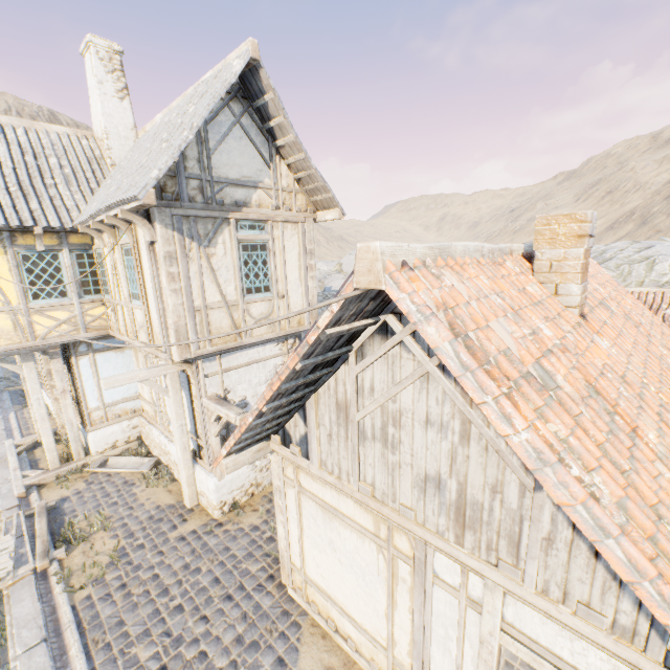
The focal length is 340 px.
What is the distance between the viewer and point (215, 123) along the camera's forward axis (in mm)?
6949

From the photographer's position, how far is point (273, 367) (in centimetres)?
900

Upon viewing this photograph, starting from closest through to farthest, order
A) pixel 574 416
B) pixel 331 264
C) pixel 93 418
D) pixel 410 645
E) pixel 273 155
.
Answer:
pixel 574 416
pixel 410 645
pixel 273 155
pixel 93 418
pixel 331 264

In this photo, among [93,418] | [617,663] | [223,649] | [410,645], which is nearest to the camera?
[617,663]

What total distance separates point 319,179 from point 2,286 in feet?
26.7

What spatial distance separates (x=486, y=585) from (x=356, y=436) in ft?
6.18

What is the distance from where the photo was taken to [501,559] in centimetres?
302

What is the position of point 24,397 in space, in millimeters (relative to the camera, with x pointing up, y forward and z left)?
(-2897, 15578, 14434)

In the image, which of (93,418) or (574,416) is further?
(93,418)

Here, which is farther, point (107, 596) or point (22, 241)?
point (22, 241)

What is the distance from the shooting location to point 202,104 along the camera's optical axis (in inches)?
242

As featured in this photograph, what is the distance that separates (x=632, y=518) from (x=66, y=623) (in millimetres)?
8340

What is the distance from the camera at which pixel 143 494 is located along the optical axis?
8.93 metres

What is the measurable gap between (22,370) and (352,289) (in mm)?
10866

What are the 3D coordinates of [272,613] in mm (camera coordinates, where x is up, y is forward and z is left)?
(-4837, 5809, 1080)

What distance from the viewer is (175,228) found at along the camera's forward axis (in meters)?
6.51

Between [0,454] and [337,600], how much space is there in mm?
12266

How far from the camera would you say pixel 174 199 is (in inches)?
259

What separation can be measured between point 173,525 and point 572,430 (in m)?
8.68

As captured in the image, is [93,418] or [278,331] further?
[93,418]

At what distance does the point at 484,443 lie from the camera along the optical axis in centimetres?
293

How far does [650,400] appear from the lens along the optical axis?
3.33 m

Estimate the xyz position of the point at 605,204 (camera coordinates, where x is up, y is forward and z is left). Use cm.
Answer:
(2767, 7112, -5746)
